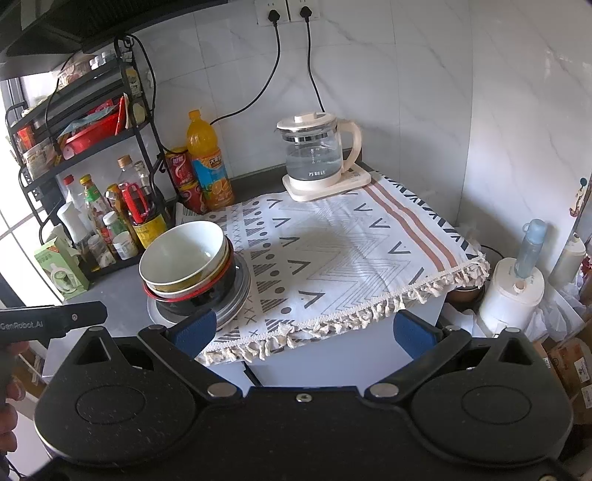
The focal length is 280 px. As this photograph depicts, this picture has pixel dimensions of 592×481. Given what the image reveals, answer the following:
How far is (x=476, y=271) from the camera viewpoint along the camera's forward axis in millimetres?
454

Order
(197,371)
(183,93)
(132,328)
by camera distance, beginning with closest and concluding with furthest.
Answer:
(197,371) < (132,328) < (183,93)

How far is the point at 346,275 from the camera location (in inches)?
19.02

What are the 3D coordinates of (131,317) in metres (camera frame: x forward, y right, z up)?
(0.475, -0.351, -0.148)

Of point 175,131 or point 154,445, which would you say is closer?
point 154,445

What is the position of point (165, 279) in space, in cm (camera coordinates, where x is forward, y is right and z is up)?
(42.1, -23.0, -5.8)

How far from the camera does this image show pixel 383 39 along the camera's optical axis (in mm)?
642

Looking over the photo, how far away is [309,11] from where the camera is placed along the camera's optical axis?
1.749 ft

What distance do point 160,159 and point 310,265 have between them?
456mm

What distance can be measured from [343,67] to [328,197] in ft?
1.306

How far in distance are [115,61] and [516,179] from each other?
4.197 feet

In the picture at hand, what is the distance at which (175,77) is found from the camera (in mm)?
562

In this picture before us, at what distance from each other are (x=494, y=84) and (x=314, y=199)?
2.723 feet

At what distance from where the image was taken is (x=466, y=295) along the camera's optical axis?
2.743 feet

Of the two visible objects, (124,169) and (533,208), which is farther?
(533,208)

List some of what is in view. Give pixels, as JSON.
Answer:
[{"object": "glass kettle", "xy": [318, 155]}]

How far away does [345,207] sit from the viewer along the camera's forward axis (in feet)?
2.128

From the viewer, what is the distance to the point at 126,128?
17.97 inches
